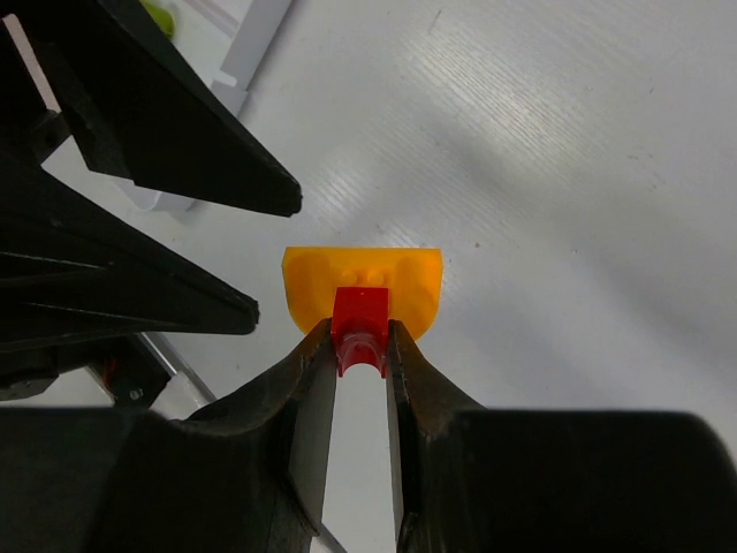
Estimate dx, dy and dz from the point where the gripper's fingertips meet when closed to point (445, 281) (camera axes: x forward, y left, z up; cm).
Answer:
(18.4, -5.5, 1.3)

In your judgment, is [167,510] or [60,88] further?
[60,88]

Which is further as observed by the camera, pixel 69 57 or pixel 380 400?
pixel 69 57

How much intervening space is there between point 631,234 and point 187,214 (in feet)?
1.218

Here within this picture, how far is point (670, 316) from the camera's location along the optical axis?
0.278 m

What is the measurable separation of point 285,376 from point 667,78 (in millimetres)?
289

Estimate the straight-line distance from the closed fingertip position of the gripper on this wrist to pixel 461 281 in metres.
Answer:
0.191

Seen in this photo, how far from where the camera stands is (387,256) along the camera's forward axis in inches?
5.32

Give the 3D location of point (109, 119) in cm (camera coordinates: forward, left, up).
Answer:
(13.6, 8.1, 4.7)

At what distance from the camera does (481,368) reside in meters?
0.330

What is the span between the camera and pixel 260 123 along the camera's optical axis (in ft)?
1.252

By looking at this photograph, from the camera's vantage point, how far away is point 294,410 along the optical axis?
0.252 feet

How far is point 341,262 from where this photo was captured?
5.36 inches

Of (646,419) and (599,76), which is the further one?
(599,76)

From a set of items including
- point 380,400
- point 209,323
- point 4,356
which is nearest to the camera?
point 380,400

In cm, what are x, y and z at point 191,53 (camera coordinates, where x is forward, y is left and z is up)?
(39.7, 16.5, 19.6)

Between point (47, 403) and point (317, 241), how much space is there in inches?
17.96

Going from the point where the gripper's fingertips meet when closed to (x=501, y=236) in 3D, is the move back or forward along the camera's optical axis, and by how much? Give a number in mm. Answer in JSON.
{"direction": "forward", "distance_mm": 164}

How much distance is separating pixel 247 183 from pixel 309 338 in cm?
5.8

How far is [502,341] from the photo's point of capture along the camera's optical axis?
321 millimetres

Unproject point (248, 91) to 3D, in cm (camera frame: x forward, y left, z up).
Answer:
(38.3, 11.0, 15.5)

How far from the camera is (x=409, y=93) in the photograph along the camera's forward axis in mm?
327

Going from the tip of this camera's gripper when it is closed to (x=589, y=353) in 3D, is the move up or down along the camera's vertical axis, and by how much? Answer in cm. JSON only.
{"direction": "down", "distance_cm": 3.4}

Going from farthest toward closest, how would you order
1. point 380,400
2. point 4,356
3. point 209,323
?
point 4,356
point 209,323
point 380,400

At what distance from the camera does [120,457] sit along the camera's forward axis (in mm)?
32

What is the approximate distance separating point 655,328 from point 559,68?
176 mm

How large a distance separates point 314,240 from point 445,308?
12.1 centimetres
